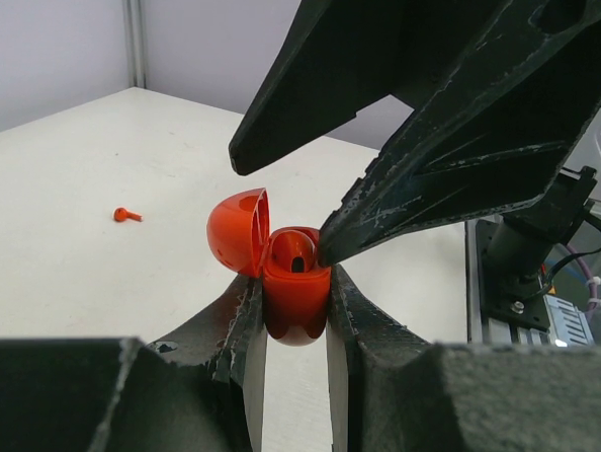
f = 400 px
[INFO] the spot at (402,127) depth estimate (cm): 10
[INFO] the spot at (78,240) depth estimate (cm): 42
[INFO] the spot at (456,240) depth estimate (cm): 53
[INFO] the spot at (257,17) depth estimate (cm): 74
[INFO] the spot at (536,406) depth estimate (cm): 3
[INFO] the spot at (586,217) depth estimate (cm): 42
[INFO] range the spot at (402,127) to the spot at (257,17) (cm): 74
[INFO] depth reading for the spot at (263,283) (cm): 12
